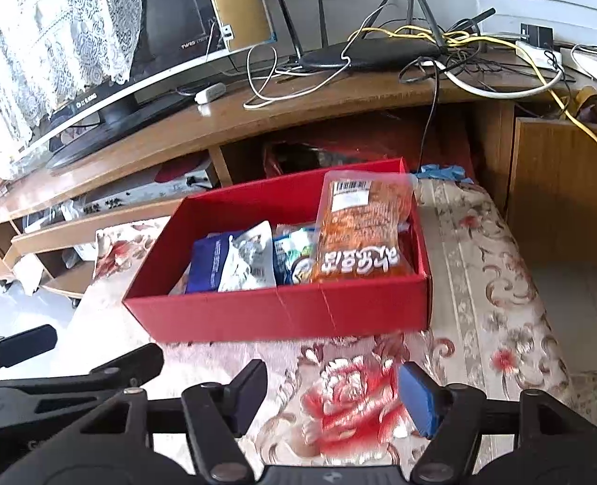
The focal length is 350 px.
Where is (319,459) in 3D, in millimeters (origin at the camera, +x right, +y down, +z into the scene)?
(13, 158, 222)

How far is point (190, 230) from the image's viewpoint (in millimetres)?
439

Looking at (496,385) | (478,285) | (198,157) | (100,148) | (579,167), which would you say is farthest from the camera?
(100,148)

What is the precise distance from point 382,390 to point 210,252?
23.5 cm

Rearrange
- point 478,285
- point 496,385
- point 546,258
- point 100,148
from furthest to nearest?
point 100,148 → point 546,258 → point 478,285 → point 496,385

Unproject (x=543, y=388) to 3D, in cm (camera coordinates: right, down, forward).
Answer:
(18.8, 10.8, 20.5)

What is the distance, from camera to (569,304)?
50.5 cm

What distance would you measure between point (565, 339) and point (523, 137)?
369 millimetres

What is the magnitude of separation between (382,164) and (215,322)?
0.244 meters

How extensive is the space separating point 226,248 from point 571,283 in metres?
0.636

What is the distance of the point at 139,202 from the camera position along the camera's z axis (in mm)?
534

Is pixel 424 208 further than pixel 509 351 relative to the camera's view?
Yes

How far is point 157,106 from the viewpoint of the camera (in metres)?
0.686

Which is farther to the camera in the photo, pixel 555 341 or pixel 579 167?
pixel 579 167

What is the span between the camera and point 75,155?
67.0 cm

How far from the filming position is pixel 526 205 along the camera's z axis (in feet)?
1.297

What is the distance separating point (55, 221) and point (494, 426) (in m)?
0.838

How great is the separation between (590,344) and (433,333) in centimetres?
42.8

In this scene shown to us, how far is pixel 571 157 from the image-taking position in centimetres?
32.9

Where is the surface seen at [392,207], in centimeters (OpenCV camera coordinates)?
(7.9, -3.0, 29.1)

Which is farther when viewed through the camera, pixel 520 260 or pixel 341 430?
pixel 520 260

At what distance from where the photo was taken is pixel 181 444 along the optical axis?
25.5cm

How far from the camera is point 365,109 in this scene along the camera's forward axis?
0.405m
